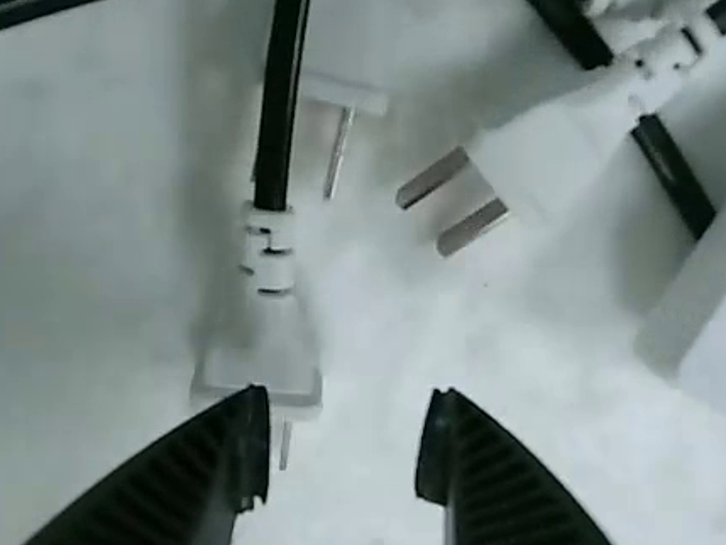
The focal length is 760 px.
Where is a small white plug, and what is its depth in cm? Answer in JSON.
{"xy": [263, 342], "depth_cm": 13.6}
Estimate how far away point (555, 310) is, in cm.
14.2
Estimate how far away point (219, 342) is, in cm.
13.9
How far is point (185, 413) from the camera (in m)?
0.15
